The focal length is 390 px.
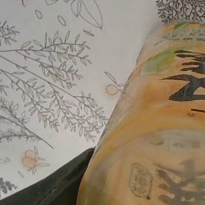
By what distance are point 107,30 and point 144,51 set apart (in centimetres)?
5.0

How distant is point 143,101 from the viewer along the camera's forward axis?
0.128 m

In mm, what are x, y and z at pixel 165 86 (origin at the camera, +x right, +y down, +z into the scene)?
(22, -5, 134)

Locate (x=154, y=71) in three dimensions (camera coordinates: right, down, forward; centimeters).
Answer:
(2.1, -1.2, 15.5)

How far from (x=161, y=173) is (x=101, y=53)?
0.608 ft

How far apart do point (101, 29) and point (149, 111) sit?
16.1 cm

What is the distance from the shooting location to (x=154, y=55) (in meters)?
0.181

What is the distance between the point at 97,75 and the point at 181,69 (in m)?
0.140

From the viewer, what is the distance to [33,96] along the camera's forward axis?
30.1cm

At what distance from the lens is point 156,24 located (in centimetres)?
25.8

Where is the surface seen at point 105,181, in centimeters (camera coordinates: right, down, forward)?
(0.1, 2.1, 10.4)

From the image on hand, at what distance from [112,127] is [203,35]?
11.8cm

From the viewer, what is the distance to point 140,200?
96 mm

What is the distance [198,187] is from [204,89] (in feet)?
0.145

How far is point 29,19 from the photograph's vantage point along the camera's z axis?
0.278m

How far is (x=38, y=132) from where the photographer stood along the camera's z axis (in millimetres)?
313

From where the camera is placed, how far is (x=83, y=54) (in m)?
0.279

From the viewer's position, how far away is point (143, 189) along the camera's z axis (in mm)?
97
